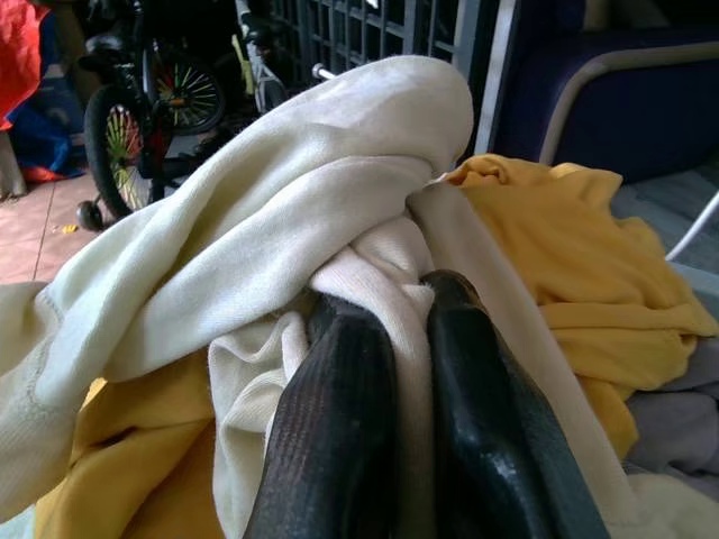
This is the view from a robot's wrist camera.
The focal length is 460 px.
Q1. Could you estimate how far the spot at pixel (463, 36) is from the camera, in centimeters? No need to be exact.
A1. 85 centimeters, roughly.

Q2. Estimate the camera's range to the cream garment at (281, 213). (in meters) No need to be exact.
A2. Roughly 0.08 meters.

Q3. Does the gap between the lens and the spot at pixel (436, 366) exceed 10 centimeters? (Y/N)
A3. N

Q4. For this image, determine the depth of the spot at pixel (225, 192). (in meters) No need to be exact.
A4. Roughly 0.10 meters.

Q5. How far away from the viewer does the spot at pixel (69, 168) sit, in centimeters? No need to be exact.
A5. Estimated at 134 centimeters.

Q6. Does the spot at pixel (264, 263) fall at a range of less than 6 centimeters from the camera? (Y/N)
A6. N

